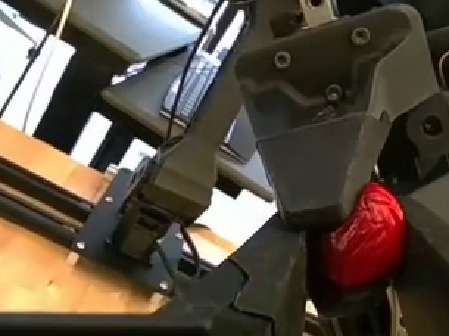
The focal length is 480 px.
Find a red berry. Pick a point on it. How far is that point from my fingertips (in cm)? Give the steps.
Where the fingertips would meet: pixel (337, 219), depth ≈ 11.0 cm
Red berry: pixel (362, 249), depth ≈ 9.5 cm
Forward = object depth − fingertip depth = 9.5 − 11.0 = -1.5 cm
Right of the fingertips ≈ 0.4 cm
Down from the fingertips ≈ 0.4 cm
Straight-line distance = √(forward² + right² + down²) = √((-1.5)² + 0.4² + 0.4²) = 1.6 cm
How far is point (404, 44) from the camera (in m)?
0.15
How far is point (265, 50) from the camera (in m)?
0.16
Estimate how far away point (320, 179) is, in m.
0.11
